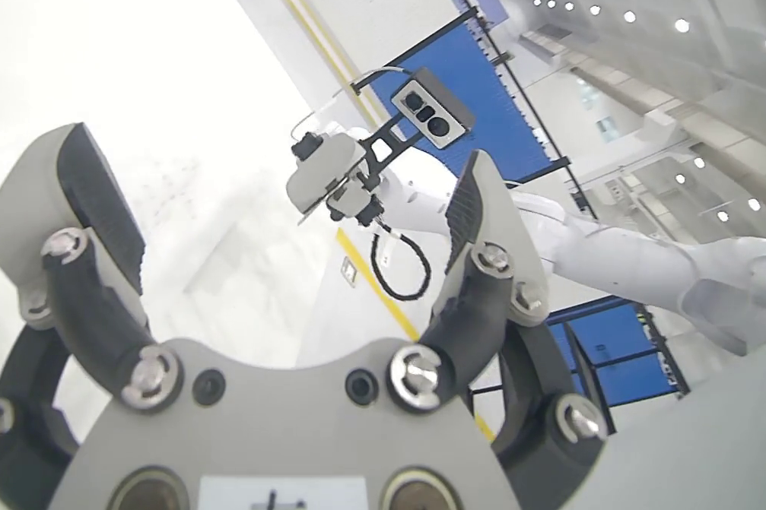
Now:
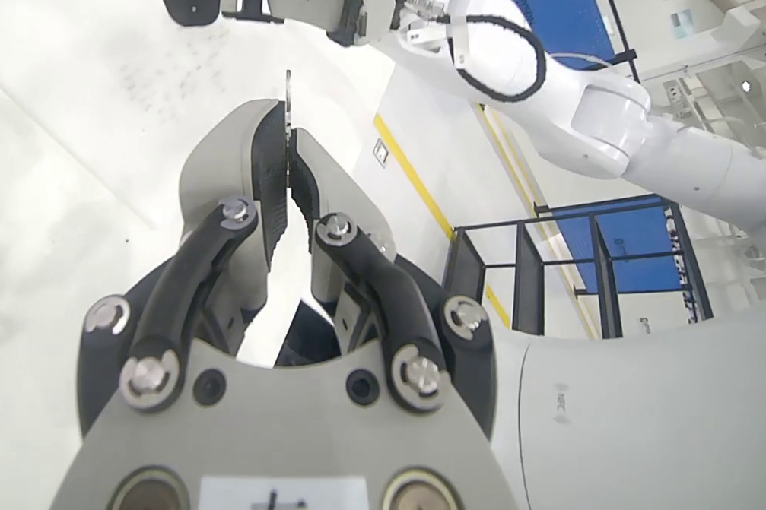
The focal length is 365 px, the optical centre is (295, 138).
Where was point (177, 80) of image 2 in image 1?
[153, 210]
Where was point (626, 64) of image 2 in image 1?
[563, 170]
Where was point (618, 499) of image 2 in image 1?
out of view
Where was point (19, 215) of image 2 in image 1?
out of view
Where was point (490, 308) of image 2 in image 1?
hidden
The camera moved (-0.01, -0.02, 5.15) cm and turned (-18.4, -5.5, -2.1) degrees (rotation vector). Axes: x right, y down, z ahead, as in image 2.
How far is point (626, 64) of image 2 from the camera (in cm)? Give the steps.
Match in image 1: (563, 170)
Lens distortion: too large to triangulate
Estimated depth ≈ 312.7 cm
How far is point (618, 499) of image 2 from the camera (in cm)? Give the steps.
Match in image 1: out of view, so can't triangulate
Estimated depth ≈ 28.9 cm
